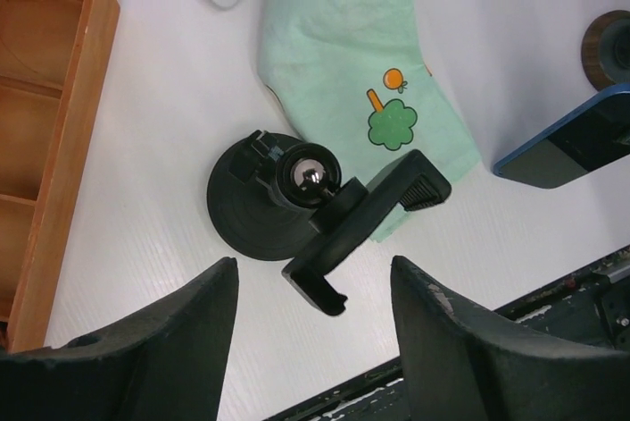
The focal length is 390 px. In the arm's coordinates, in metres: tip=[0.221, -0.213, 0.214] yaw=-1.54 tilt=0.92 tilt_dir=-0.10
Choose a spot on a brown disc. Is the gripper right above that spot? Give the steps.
Brown disc: pixel (605, 75)
Spot straight below the gripper: (313, 264)
Error right in the image ~ 0.346 m
Error up in the image ~ 0.172 m
Image right, in the arm's axes = (cos(yaw), sin(yaw)) = (cos(-1.54), sin(-1.54)) = (0.031, -1.000)
Image up, in the arm's axes = (-sin(yaw), cos(yaw)) = (1.000, 0.031)
Move = error right * image right + error up * image up = 0.346 * (0.031, -1.000) + 0.172 * (1.000, 0.031) = (0.183, -0.341) m
Target = tip + move = (0.221, -0.213) + (0.183, -0.341) = (0.404, -0.554) m
Distance to move = sqrt(0.183**2 + (-0.341)**2) = 0.387 m
Lined up (within 0.02 m)? 0.387 >= 0.02, so no
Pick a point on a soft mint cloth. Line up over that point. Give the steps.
Soft mint cloth: pixel (366, 106)
Spot straight below the gripper: (313, 264)
Error right in the image ~ 0.083 m
Error up in the image ~ 0.125 m
Image right, in the arm's axes = (cos(yaw), sin(yaw)) = (cos(-1.54), sin(-1.54)) = (0.031, -1.000)
Image up, in the arm's axes = (-sin(yaw), cos(yaw)) = (1.000, 0.031)
Move = error right * image right + error up * image up = 0.083 * (0.031, -1.000) + 0.125 * (1.000, 0.031) = (0.128, -0.079) m
Target = tip + move = (0.221, -0.213) + (0.128, -0.079) = (0.349, -0.292) m
Distance to move = sqrt(0.128**2 + (-0.079)**2) = 0.150 m
Lined up to begin with (within 0.02 m)? 0.150 >= 0.02, so no
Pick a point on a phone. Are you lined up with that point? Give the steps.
Phone: pixel (576, 147)
Spot straight below the gripper: (313, 264)
Error right in the image ~ 0.241 m
Error up in the image ~ 0.079 m
Image right, in the arm's axes = (cos(yaw), sin(yaw)) = (cos(-1.54), sin(-1.54)) = (0.031, -1.000)
Image up, in the arm's axes = (-sin(yaw), cos(yaw)) = (1.000, 0.031)
Move = error right * image right + error up * image up = 0.241 * (0.031, -1.000) + 0.079 * (1.000, 0.031) = (0.086, -0.239) m
Target = tip + move = (0.221, -0.213) + (0.086, -0.239) = (0.307, -0.452) m
Distance to move = sqrt(0.086**2 + (-0.239)**2) = 0.254 m
Lined up (within 0.02 m)? 0.254 >= 0.02, so no
